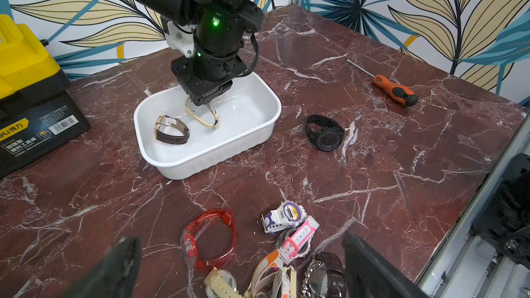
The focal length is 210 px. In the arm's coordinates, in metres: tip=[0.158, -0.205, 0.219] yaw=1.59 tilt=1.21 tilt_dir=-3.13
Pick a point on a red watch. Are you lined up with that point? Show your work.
Red watch: at (215, 214)
Where the gripper would land if lowered vertically: (238, 293)
Error right in the picture ≈ -0.034 m
Error up in the picture ≈ 0.092 m
Picture right, in the arm's axes = (cos(yaw), sin(yaw)) = (cos(1.59), sin(1.59)) = (-0.019, 1.000)
Picture up, in the arm's axes = (-sin(yaw), cos(yaw)) = (-1.000, -0.019)
Move = error right × picture right + error up × picture up = -0.034 × (-0.019, 1.000) + 0.092 × (-1.000, -0.019) = (-0.091, -0.036) m
Target = tip + move = (0.158, -0.205) + (-0.091, -0.036) = (0.067, -0.241) m
Distance to move = √((-0.091)² + (-0.036)²) = 0.098 m
Lined up (within 0.02 m)? 0.098 ≥ 0.02, so no
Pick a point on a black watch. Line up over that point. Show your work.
Black watch: at (327, 140)
Where the gripper would land if lowered vertically: (238, 293)
Error right in the picture ≈ 0.158 m
Error up in the picture ≈ 0.206 m
Picture right, in the arm's axes = (cos(yaw), sin(yaw)) = (cos(1.59), sin(1.59)) = (-0.019, 1.000)
Picture up, in the arm's axes = (-sin(yaw), cos(yaw)) = (-1.000, -0.019)
Move = error right × picture right + error up × picture up = 0.158 × (-0.019, 1.000) + 0.206 × (-1.000, -0.019) = (-0.209, 0.154) m
Target = tip + move = (0.158, -0.205) + (-0.209, 0.154) = (-0.051, -0.051) m
Distance to move = √((-0.209)² + 0.154²) = 0.260 m
Lined up before the move (within 0.02 m)? 0.260 ≥ 0.02, so no
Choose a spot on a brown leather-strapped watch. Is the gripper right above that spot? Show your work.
Brown leather-strapped watch: at (165, 120)
Where the gripper would land if lowered vertically: (238, 293)
Error right in the picture ≈ -0.142 m
Error up in the picture ≈ 0.256 m
Picture right, in the arm's axes = (cos(yaw), sin(yaw)) = (cos(1.59), sin(1.59)) = (-0.019, 1.000)
Picture up, in the arm's axes = (-sin(yaw), cos(yaw)) = (-1.000, -0.019)
Move = error right × picture right + error up × picture up = -0.142 × (-0.019, 1.000) + 0.256 × (-1.000, -0.019) = (-0.253, -0.147) m
Target = tip + move = (0.158, -0.205) + (-0.253, -0.147) = (-0.095, -0.352) m
Distance to move = √((-0.253)² + (-0.147)²) = 0.293 m
Lined up (within 0.02 m)? 0.293 ≥ 0.02, so no
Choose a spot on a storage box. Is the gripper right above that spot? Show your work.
Storage box: at (11, 115)
Where the gripper would land if lowered vertically: (238, 293)
Error right in the picture ≈ -0.352 m
Error up in the picture ≈ 0.205 m
Picture right, in the arm's axes = (cos(yaw), sin(yaw)) = (cos(1.59), sin(1.59)) = (-0.019, 1.000)
Picture up, in the arm's axes = (-sin(yaw), cos(yaw)) = (-1.000, -0.019)
Move = error right × picture right + error up × picture up = -0.352 × (-0.019, 1.000) + 0.205 × (-1.000, -0.019) = (-0.198, -0.356) m
Target = tip + move = (0.158, -0.205) + (-0.198, -0.356) = (-0.040, -0.561) m
Distance to move = √((-0.198)² + (-0.356)²) = 0.407 m
Lined up (within 0.02 m)? 0.407 ≥ 0.02, so no
